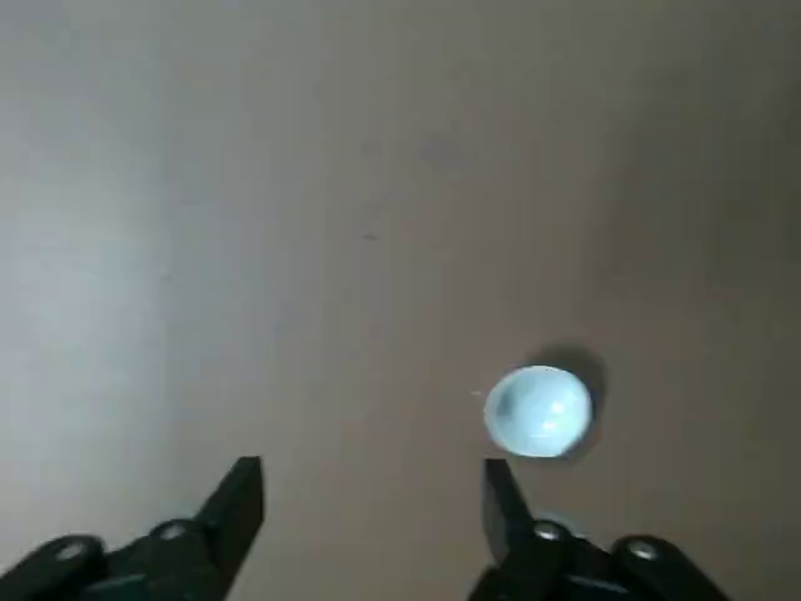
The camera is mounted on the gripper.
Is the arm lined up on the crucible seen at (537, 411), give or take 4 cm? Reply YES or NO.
NO
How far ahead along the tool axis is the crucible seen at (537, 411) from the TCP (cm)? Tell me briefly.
That'd be 16.8 cm.
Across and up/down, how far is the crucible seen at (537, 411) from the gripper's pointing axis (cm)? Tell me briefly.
Go 9.9 cm right and 3.8 cm down.
